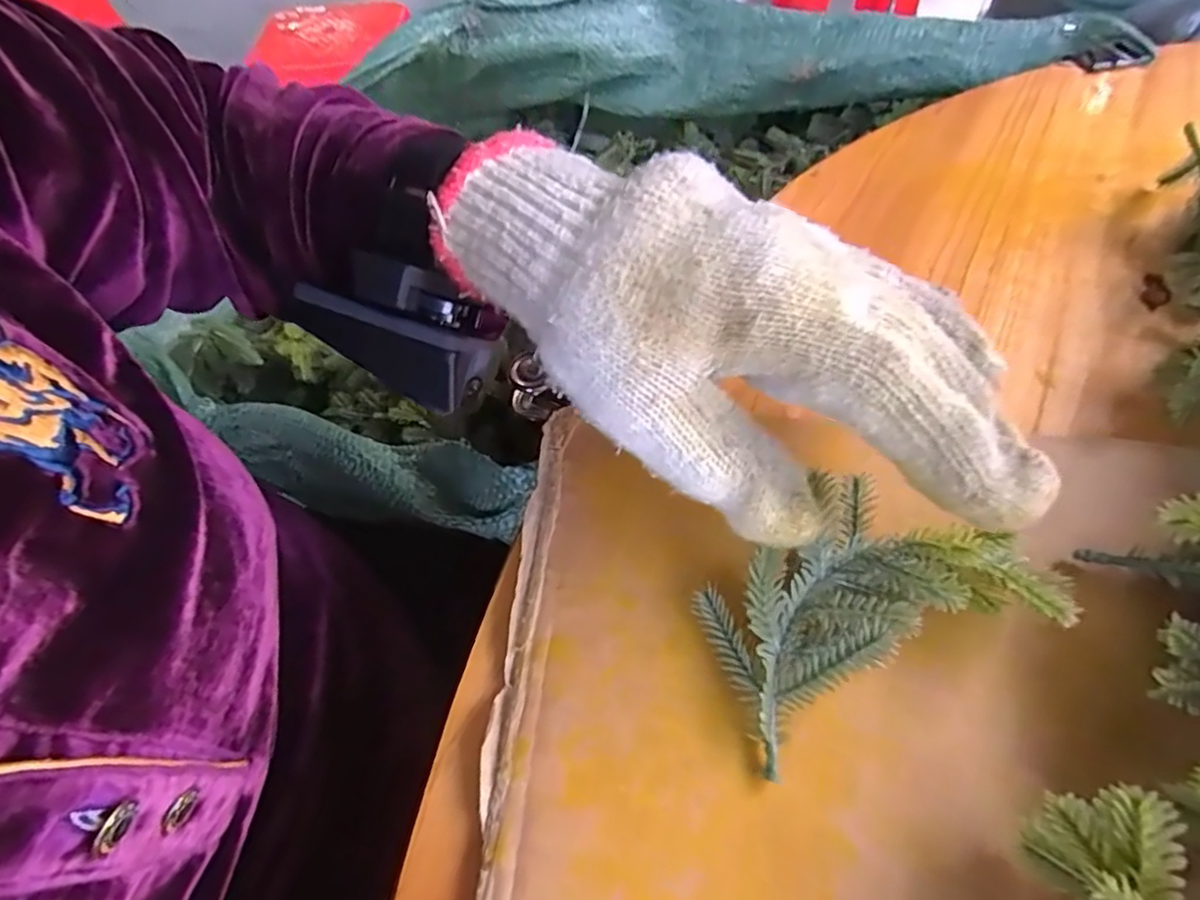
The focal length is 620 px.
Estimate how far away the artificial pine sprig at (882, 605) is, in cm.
18.3
